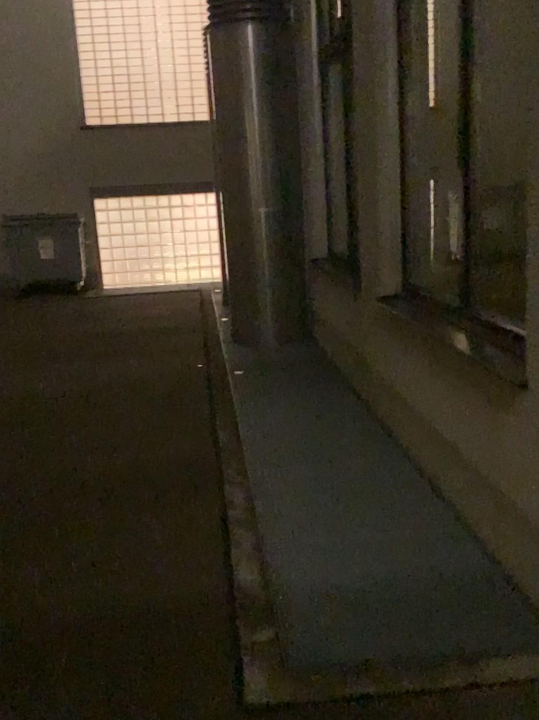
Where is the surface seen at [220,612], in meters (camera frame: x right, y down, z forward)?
(-0.18, 0.94, 3.35)

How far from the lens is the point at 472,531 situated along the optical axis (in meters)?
3.90

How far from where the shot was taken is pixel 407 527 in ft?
13.2

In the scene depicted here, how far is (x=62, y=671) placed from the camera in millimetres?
3038

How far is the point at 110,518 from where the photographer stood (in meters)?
4.43

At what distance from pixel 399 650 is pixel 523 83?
2822mm

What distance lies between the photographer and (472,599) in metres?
3.29

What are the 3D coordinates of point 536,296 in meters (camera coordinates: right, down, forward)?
(0.90, -0.21, 3.04)

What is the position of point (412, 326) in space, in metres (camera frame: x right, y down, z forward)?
(0.77, -0.18, 4.85)

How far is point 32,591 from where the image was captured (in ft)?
12.2

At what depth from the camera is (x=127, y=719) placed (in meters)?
2.72

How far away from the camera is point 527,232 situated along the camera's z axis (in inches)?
122

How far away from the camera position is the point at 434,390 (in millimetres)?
4417
